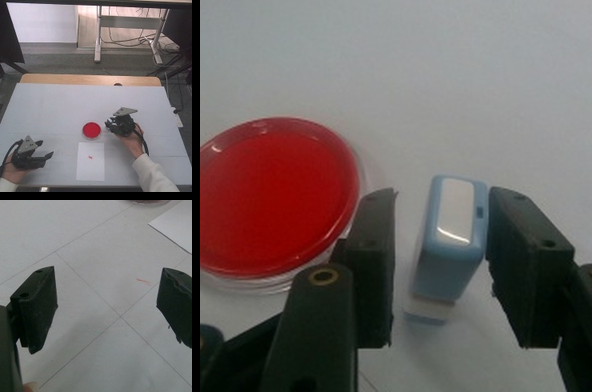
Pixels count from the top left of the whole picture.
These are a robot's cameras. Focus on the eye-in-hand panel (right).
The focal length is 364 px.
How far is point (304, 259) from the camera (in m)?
0.13
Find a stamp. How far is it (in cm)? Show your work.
Location: (449, 249)
Opposite edges: (419, 243), (484, 257)
Apparent size = √((484 - 419)² + (257 - 243)²) = 66 px
Real size ≈ 1.6 cm
Distance from the camera = focal length × real size / apparent size = 364 × 1.6 / 66 = 8.8 cm
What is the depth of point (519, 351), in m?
0.13
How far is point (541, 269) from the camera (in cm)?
7.2
